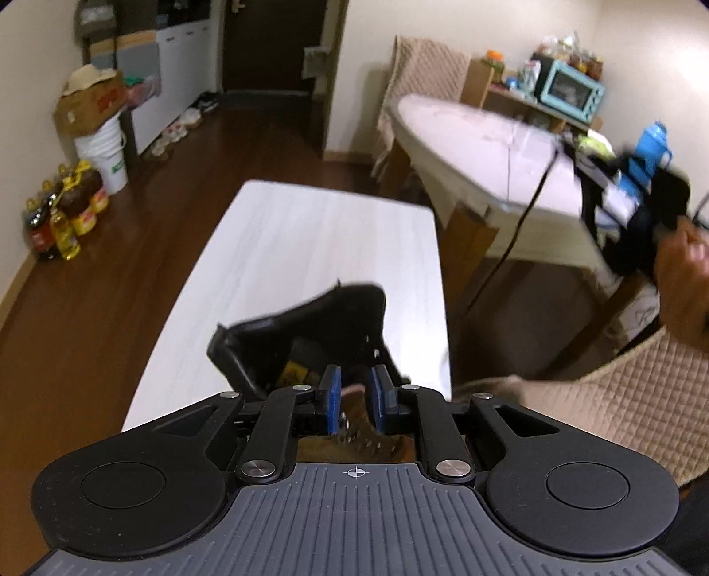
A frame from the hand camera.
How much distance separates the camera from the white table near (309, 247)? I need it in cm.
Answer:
54.0 centimeters
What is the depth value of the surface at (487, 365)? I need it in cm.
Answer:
123.4 centimeters
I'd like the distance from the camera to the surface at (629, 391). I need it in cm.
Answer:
62.5 centimeters
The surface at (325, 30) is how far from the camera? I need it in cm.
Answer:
220.8 centimeters
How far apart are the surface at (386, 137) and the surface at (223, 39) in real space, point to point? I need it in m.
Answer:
2.261 meters
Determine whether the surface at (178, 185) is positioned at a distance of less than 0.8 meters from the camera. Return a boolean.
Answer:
False
